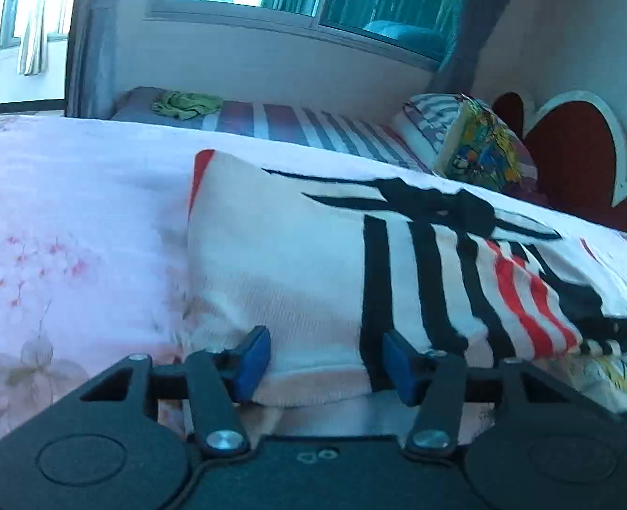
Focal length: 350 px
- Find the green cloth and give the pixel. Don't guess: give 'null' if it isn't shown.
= column 188, row 103
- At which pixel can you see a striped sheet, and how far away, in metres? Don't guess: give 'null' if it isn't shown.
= column 319, row 124, 1.53 m
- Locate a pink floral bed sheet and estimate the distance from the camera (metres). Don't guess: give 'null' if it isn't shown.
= column 56, row 242, 0.16 m
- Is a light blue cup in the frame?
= Nope
